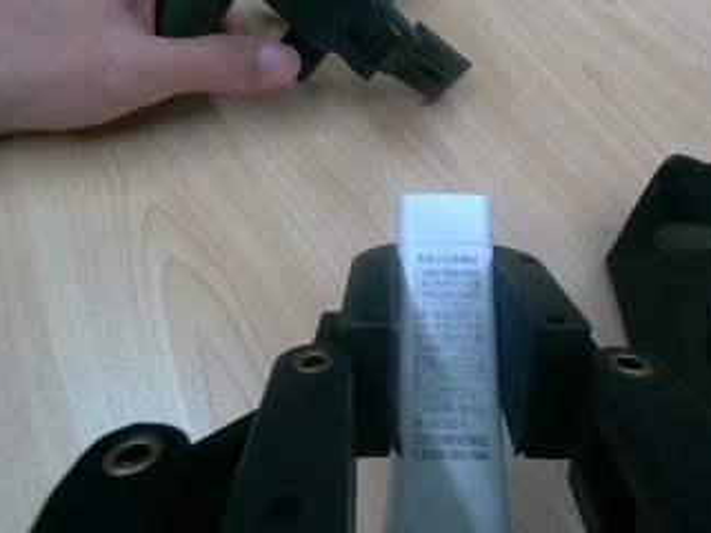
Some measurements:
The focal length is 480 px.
front-most of point <49, 378>, the glue stick seen at <443, 367> ... the glue stick seen at <443, 367>
depth to point <569, 47> ... 25.2 cm
Euclidean distance the glue stick seen at <443, 367> to point <378, 116> ... 16.7 cm
point <25, 192> distance to camera ... 21.4 cm
camera range gap point <47, 132> over point <141, 411> ... 6.4 cm
